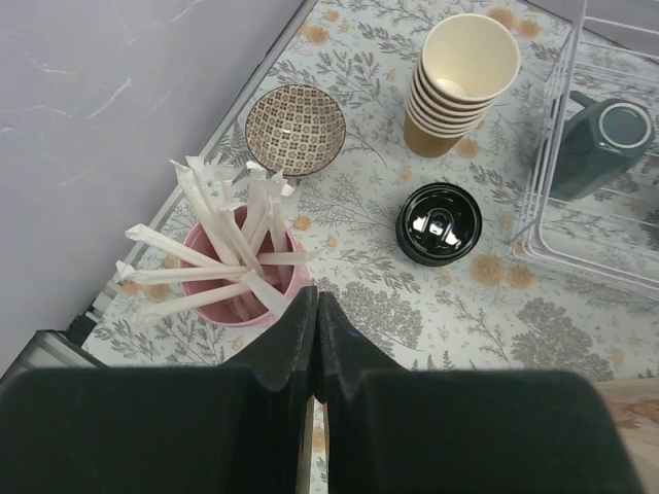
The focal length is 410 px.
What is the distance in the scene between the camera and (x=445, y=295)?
48.8 centimetres

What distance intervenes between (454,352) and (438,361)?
23mm

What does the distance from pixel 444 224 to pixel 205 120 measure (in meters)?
0.347

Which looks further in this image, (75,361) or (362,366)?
(75,361)

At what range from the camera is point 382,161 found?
52.3 centimetres

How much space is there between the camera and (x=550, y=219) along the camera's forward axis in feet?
1.647

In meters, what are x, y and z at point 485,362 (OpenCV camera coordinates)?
(0.193, 0.131, 0.471)

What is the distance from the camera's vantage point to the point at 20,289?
419mm

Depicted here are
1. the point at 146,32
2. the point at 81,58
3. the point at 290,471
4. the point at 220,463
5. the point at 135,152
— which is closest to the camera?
the point at 220,463

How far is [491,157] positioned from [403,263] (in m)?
0.183

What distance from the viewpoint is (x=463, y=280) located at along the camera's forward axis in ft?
1.609

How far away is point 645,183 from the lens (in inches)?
19.90

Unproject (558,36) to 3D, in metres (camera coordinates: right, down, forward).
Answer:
(0.327, -0.296, 0.550)

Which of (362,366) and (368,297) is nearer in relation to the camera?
(362,366)

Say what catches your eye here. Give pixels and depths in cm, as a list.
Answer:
- patterned bowl (297,126): 48.9 cm

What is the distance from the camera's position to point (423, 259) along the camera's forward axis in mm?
459

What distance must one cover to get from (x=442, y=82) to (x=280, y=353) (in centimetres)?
36.3

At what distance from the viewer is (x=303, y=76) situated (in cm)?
55.1
